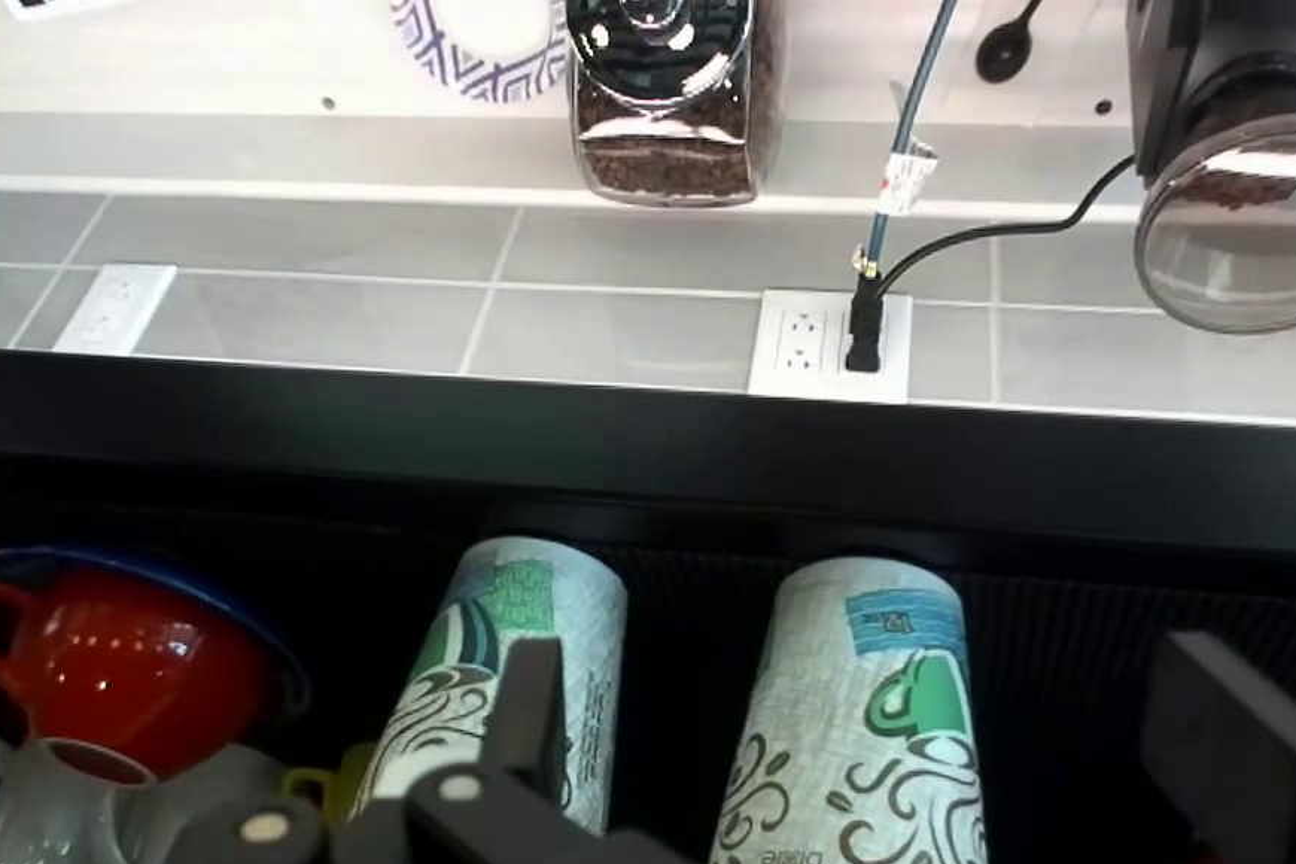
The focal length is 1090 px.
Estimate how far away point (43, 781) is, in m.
0.56
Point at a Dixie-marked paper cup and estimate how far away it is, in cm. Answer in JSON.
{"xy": [852, 799], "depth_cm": 28.3}
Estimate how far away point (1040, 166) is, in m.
0.89
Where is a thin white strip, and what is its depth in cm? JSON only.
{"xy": [514, 210], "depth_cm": 94.1}
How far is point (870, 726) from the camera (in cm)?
29.6
